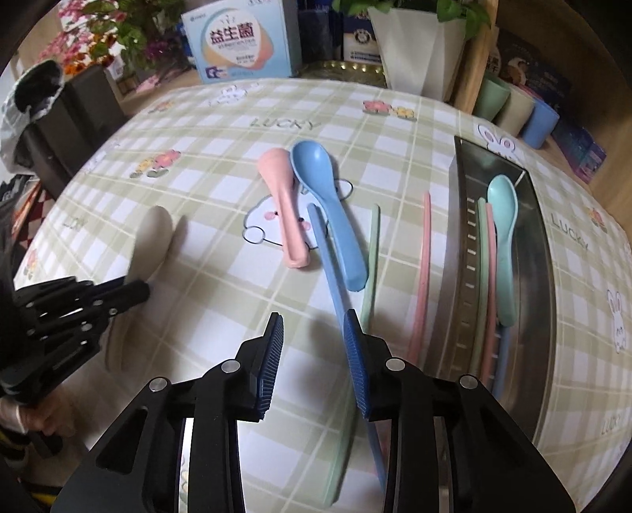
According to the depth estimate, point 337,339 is 0.15 meters from the camera.
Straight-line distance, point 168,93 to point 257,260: 0.60 meters.
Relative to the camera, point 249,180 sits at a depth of 0.22 meters.
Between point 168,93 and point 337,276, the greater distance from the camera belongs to point 168,93.
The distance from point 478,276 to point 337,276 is 0.12 meters.
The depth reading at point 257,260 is 0.18 meters.
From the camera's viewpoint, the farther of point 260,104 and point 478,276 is point 260,104.
